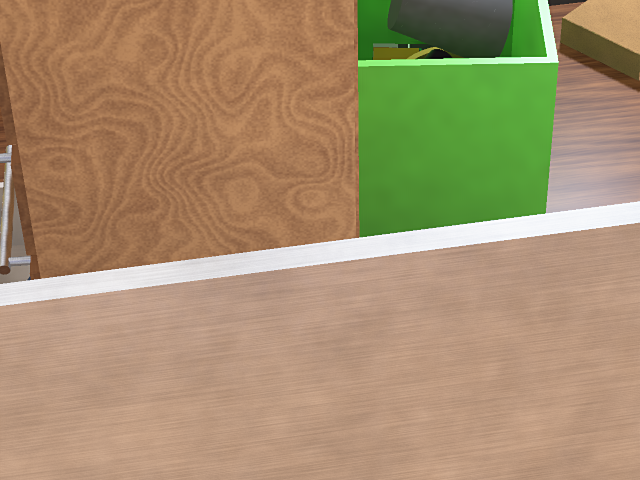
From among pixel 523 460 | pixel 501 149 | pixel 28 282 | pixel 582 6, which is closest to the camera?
pixel 28 282

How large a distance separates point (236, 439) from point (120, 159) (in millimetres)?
266

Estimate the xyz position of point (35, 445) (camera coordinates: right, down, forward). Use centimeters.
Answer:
(-19.0, 13.7, 119.2)

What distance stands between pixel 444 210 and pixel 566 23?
1.212ft

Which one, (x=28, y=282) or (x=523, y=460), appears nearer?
(x=28, y=282)

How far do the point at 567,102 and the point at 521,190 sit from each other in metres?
0.24

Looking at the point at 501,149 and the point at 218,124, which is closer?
the point at 218,124

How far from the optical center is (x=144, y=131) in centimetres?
135.4

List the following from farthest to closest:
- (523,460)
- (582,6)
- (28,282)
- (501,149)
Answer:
1. (582,6)
2. (501,149)
3. (523,460)
4. (28,282)

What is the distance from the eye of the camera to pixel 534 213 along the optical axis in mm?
1812

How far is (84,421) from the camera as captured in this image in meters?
1.18

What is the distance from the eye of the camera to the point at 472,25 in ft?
5.82

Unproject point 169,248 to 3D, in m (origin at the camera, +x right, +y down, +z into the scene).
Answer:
(-0.121, 0.007, 1.435)

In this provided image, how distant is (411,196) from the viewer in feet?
5.89

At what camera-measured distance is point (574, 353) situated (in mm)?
1222

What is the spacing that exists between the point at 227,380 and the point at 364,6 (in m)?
0.89

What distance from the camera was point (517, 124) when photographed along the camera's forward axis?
68.33 inches

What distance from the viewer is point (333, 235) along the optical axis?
4.730 ft

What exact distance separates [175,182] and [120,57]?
4.97 inches

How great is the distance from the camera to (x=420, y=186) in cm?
178.8

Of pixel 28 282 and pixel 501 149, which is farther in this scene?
pixel 501 149

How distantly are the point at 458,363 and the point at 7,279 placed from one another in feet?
2.29

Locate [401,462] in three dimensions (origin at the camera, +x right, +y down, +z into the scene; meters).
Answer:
(0.058, 0.158, 1.267)
